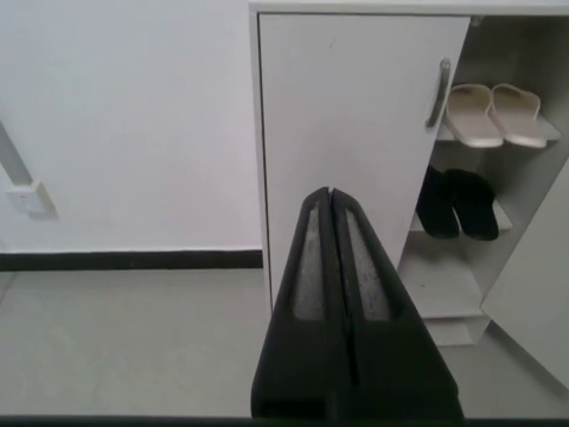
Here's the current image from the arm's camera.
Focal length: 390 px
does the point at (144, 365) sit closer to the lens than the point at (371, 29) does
no

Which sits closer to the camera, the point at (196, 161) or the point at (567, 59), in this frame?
That would be the point at (567, 59).

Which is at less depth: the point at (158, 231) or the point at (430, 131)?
Going with the point at (430, 131).

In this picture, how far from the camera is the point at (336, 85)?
Close to 452mm.

